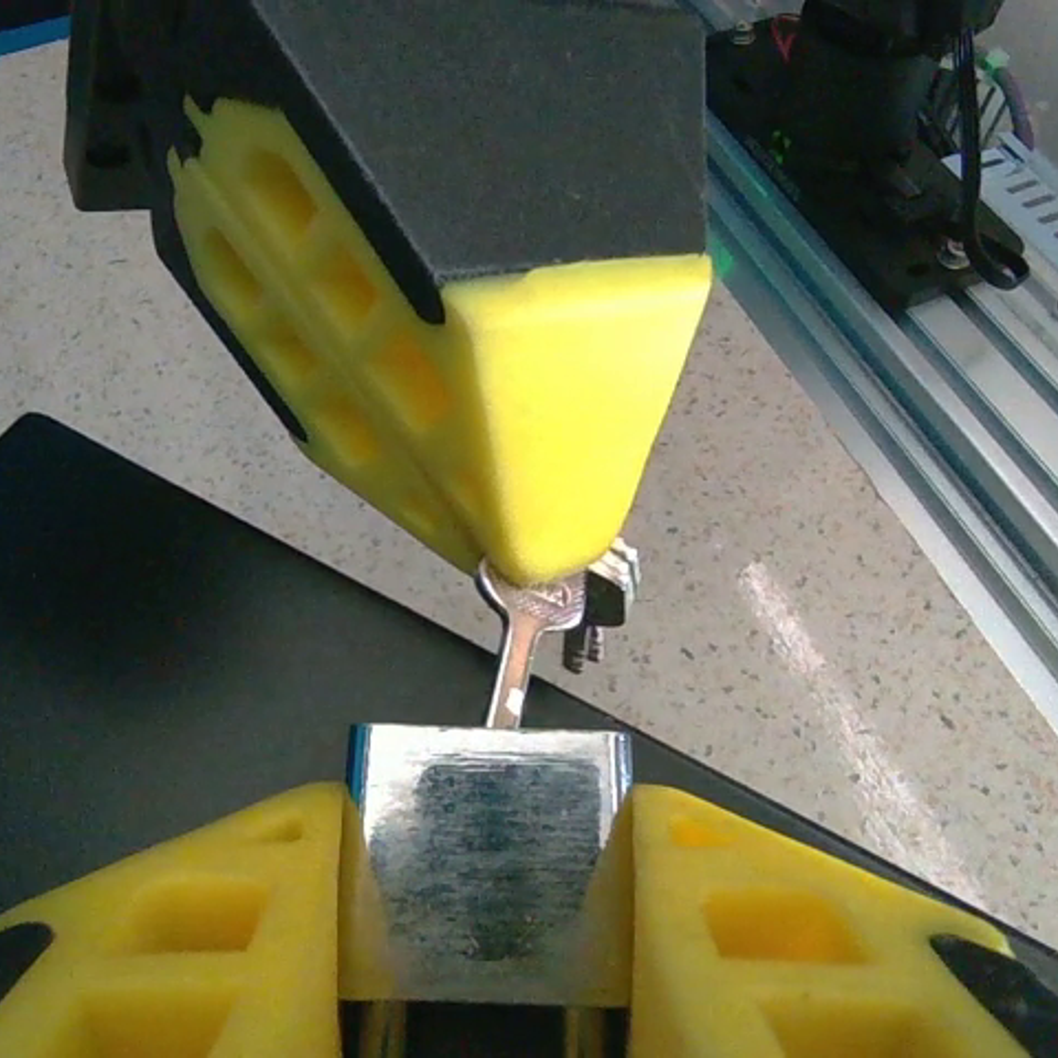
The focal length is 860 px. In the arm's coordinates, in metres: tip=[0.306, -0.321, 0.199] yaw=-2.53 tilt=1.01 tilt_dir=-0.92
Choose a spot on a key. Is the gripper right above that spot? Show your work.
Key: at (541, 607)
Where the gripper would land: (485, 843)
Gap right in the picture ≈ 0.007 m
Gap up in the picture ≈ 0.026 m
Picture right, in the arm's axes = (cos(yaw), sin(yaw)) = (cos(-2.53), sin(-2.53)) = (-0.819, -0.574)
Picture up, in the arm's axes = (-sin(yaw), cos(yaw)) = (0.574, -0.819)
Move = gap right · picture right + gap up · picture up = 0.007 · (-0.819, -0.574) + 0.026 · (0.574, -0.819) = (0.009, -0.025) m
Goal = tip + move = (0.306, -0.321) + (0.009, -0.025) = (0.315, -0.346) m
Length of the move = √(0.009² + (-0.025)²) = 0.027 m
Lined up (within 0.02 m)? 0.027 ≥ 0.02, so no
